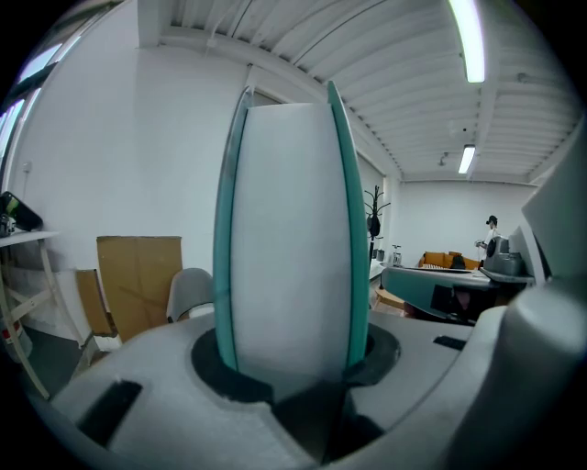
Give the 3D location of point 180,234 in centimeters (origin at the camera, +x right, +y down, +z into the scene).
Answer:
(-78.2, -0.7, 80.9)

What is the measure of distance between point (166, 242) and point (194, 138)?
0.776 metres

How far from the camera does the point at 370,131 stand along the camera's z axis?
2021 millimetres

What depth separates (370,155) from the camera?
2434 millimetres

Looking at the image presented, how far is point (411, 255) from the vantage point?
347.9 cm

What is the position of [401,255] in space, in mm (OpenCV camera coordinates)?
(3362, 623, 3622)

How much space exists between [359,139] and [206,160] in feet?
8.089

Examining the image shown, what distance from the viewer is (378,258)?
3281 mm

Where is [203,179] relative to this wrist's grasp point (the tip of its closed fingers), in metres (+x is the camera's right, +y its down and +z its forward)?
(-0.656, -0.461, 0.753)

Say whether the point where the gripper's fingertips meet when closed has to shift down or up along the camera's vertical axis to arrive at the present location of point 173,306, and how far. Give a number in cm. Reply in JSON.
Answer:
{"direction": "down", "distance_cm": 37.3}

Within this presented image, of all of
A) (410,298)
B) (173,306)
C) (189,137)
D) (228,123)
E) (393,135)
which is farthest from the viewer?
(393,135)

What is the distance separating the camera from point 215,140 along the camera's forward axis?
862 mm

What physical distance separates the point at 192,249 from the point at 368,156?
328.6 cm

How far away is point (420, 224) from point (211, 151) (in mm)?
5149

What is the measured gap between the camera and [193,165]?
31.74 inches

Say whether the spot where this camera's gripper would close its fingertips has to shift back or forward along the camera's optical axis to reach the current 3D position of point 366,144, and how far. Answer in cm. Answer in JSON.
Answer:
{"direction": "forward", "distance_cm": 207.1}

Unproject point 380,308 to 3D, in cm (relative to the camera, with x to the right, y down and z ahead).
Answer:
(138.3, 116.0, 182.4)

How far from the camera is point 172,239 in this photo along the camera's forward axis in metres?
0.761

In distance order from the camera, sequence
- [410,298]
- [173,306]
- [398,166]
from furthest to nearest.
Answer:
[398,166] → [173,306] → [410,298]

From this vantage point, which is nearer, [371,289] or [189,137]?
[189,137]

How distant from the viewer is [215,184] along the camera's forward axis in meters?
0.921

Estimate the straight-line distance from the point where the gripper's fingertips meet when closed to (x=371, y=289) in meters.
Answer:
3.023

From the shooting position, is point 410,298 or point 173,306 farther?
point 173,306

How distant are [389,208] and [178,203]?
421.8 cm

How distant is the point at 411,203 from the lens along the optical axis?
138.26 inches

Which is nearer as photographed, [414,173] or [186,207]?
[186,207]

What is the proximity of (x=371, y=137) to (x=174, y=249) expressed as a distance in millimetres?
3237
